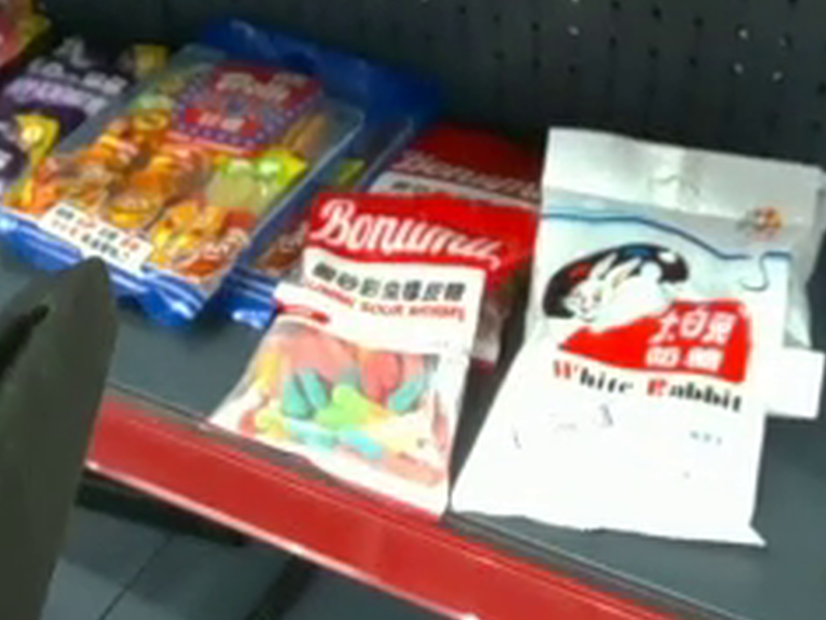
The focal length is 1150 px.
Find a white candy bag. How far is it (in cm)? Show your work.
Position in the image: (680, 232)
Opposite edges: (530, 313), (796, 375)
Apparent size = √((796 - 530)² + (375 - 313)²) = 273 px
Real size ≈ 12.8 cm
Distance = focal length × real size / apparent size = 1150 × 12.8 / 273 = 53.9 cm
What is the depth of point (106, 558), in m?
0.976
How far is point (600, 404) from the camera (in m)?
0.529
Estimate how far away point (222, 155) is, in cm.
66.9
